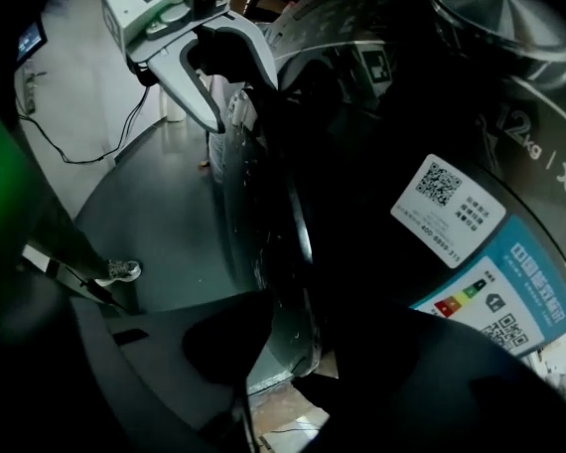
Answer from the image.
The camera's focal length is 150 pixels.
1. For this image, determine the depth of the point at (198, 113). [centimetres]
10.8 centimeters
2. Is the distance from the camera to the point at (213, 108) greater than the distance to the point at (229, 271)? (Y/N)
N
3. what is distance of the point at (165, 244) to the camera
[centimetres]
74.3 centimeters
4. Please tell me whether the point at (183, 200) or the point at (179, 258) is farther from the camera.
the point at (183, 200)
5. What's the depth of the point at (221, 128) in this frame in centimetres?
12.4 centimeters
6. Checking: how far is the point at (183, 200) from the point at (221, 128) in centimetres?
111.0 centimeters
